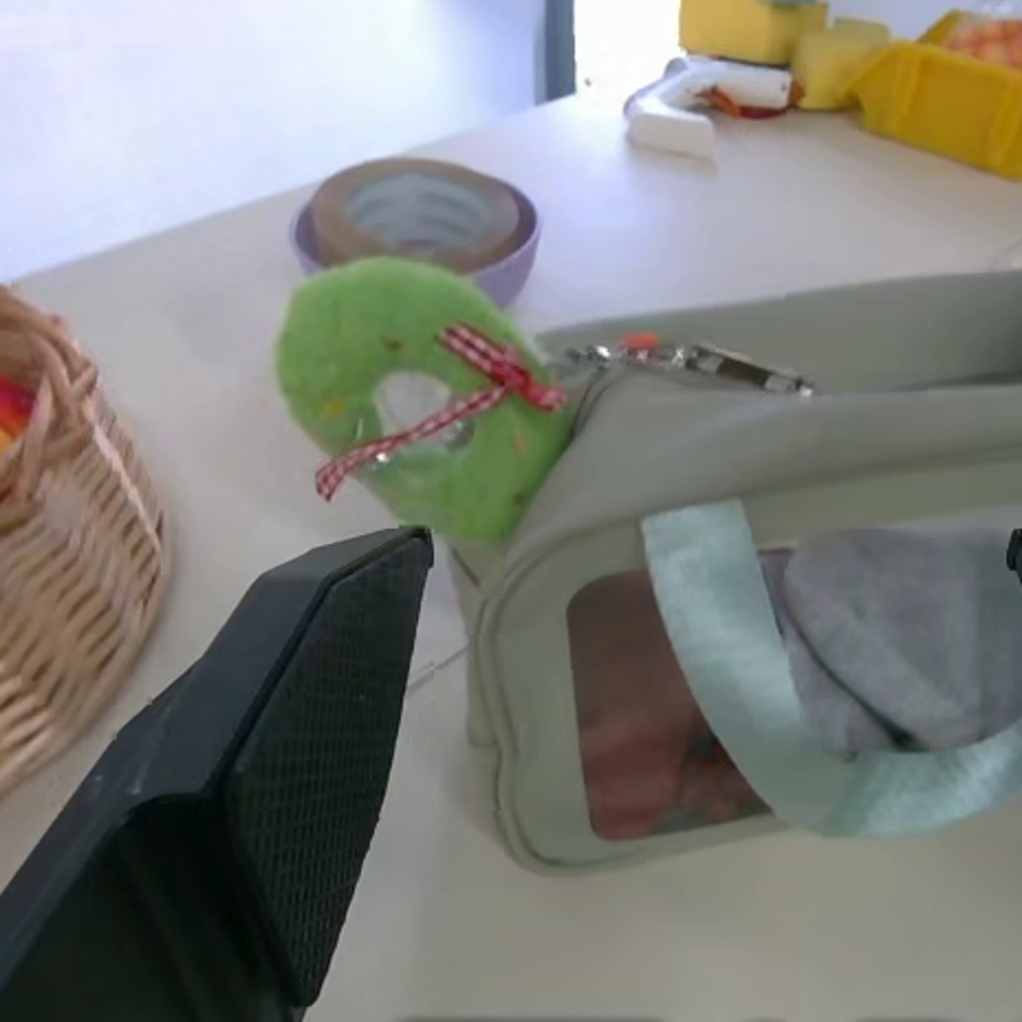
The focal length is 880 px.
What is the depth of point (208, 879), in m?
0.06
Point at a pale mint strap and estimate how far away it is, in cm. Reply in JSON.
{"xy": [705, 575], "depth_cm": 19.4}
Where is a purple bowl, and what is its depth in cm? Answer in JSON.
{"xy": [501, 278], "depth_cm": 45.8}
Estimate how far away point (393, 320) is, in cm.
19.1
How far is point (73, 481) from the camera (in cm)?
27.9
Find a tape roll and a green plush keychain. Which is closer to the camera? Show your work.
Tape roll: pixel (437, 212), depth ~ 49.3 cm
Green plush keychain: pixel (388, 340), depth ~ 19.2 cm
Comparison: 19.2 < 49.3
Answer: green plush keychain
